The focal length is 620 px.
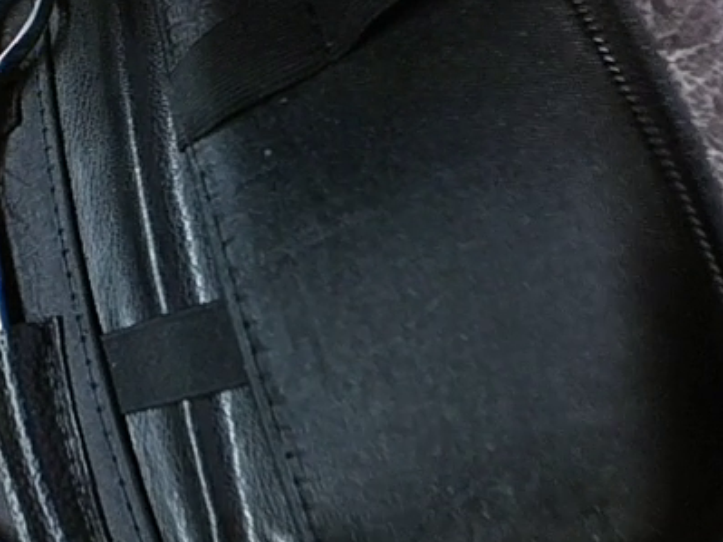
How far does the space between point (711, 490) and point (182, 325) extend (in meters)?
0.107

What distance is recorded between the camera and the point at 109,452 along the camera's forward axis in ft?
0.392

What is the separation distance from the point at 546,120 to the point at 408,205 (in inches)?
1.13

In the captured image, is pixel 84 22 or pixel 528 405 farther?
pixel 84 22

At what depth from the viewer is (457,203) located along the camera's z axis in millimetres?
105

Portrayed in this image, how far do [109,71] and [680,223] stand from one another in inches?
4.95

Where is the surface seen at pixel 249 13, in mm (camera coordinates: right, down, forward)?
(-23, -53, 118)

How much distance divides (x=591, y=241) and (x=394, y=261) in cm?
3.4

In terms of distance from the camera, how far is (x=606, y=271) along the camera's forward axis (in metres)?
0.100

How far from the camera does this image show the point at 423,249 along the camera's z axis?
106mm

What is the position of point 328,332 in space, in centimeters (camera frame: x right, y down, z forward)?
(-0.6, 1.1, 11.2)

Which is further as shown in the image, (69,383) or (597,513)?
(69,383)

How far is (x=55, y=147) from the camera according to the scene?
0.131 meters

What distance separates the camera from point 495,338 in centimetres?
10.2

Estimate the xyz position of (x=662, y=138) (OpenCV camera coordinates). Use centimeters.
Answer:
(5.4, -2.4, 10.2)

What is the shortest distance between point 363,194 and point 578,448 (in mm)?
58

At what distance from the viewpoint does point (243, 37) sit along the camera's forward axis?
0.388 ft

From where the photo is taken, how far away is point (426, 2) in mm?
106

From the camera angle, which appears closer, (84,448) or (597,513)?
(597,513)

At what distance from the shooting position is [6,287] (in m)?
0.127

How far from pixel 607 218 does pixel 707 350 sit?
0.030 metres
